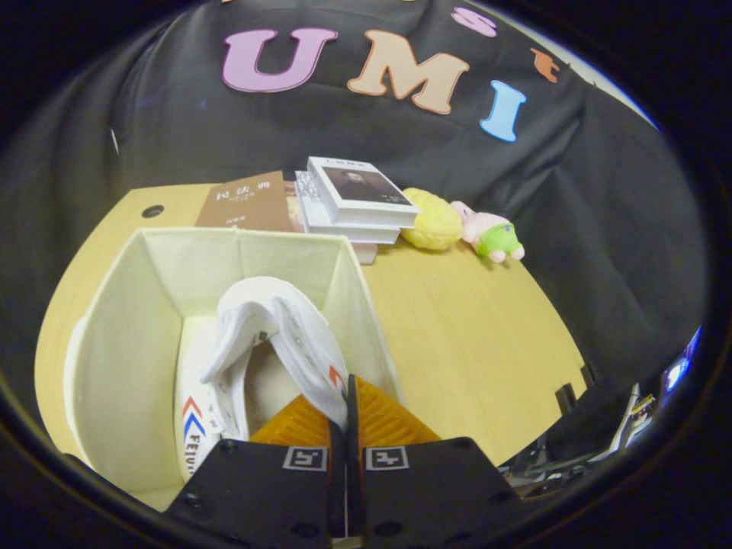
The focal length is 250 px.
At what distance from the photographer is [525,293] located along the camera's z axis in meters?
0.560

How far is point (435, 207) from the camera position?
19.65 inches

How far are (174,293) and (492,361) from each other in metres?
0.469

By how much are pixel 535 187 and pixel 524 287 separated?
65.0 cm

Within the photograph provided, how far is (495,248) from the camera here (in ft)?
1.793

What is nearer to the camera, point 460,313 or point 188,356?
point 188,356

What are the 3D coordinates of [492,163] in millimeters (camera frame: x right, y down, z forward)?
(488, -486, 778)

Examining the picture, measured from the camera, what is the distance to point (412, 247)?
544 mm

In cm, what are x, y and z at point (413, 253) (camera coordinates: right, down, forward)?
(10.2, -5.2, 52.6)

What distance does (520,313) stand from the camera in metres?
0.488

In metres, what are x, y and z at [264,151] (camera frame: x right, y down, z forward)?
(-0.300, -0.437, 0.631)

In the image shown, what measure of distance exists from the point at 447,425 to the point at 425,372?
3.67 inches

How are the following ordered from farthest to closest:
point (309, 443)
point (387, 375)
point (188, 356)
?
point (188, 356) → point (387, 375) → point (309, 443)

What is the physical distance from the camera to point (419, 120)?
64.2 centimetres

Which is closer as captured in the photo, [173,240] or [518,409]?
[173,240]

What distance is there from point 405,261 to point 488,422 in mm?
369

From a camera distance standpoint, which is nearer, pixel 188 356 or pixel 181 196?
pixel 188 356

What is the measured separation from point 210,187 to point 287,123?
311 mm

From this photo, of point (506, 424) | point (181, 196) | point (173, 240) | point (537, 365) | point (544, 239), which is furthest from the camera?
point (544, 239)

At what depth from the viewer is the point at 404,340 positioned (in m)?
0.346

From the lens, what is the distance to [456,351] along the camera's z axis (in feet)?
1.165

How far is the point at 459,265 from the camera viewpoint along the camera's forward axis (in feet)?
1.800

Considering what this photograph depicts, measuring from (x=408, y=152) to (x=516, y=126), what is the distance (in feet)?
1.605
